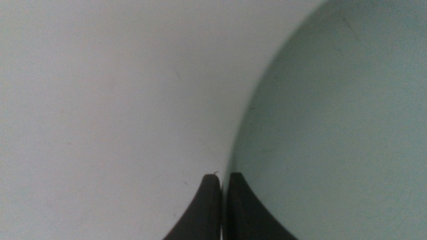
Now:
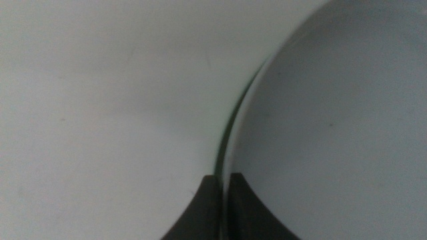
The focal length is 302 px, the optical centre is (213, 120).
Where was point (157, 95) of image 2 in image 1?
[145, 107]
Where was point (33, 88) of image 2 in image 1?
[47, 119]
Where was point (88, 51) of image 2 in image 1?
[83, 82]
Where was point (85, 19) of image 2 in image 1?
[75, 56]
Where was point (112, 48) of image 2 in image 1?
[101, 76]
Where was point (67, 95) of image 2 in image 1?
[74, 120]
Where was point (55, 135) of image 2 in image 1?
[71, 153]
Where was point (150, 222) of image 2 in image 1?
[158, 208]
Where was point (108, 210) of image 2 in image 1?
[123, 204]
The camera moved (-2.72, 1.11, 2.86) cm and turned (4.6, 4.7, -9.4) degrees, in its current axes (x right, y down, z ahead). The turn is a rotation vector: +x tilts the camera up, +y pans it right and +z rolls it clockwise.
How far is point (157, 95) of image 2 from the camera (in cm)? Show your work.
In image 1: (145, 107)
Lens distortion: small
Corrected for the turn = (145, 107) rotated by (-4.6, -4.7, 9.4) degrees = (120, 118)
Disparity in x = 120 - 157 = -37 px
Pixels from centre = 120 - 213 = -93 px
Depth = (focal length * move right - pixels from centre * move ahead) / disparity = (302 * (-2.72) - (-93) * 2.86) / (-37) = (-821.44 - (-265.98)) / (-37) = -555.46 / (-37) = 15.0 cm
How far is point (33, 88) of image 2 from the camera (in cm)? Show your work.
In image 1: (47, 119)
Lens distortion: small
Corrected for the turn = (47, 119) rotated by (-4.6, -4.7, 9.4) degrees = (14, 113)
Disparity in y = 113 - 88 = 25 px
Pixels from centre = 113 - 120 = -7 px
Depth = (focal length * move down - pixels from centre * move ahead) / disparity = (302 * 1.11 - (-7) * 2.86) / 25 = (335.22 - (-20.02)) / 25 = 355.24 / 25 = 14.2 cm
